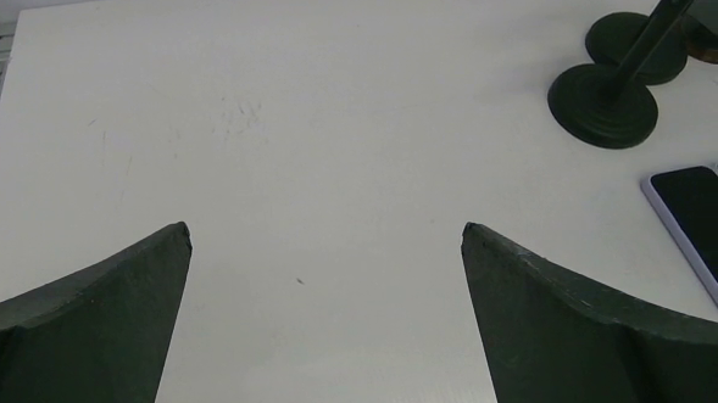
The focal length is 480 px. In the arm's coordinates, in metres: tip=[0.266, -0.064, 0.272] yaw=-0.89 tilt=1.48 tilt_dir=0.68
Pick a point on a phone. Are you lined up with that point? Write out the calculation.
Phone: at (684, 195)
Going straight down, the gripper lands at: (328, 390)
Gap right in the image ≈ 0.336 m
Gap up in the image ≈ 0.168 m
Image right, in the arm's axes = (cos(yaw), sin(yaw)) = (cos(-0.89), sin(-0.89)) = (0.629, -0.777)
Image up, in the arm's axes = (-sin(yaw), cos(yaw)) = (0.777, 0.629)
Move = gap right × image right + gap up × image up = 0.336 × (0.629, -0.777) + 0.168 × (0.777, 0.629) = (0.342, -0.155) m
Target = tip + move = (0.266, -0.064) + (0.342, -0.155) = (0.608, -0.219) m
Length of the move = √(0.342² + (-0.155)²) = 0.375 m
Lined up (within 0.02 m)? 0.375 ≥ 0.02, so no
